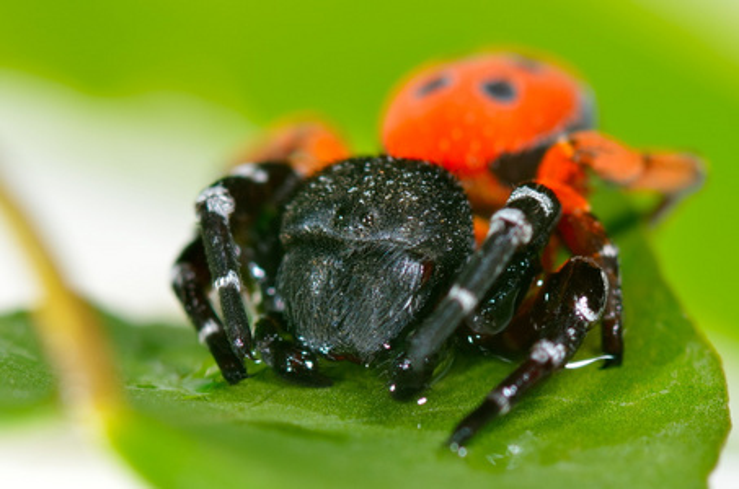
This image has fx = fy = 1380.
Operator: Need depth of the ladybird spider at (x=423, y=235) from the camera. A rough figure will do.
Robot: 0.03 metres
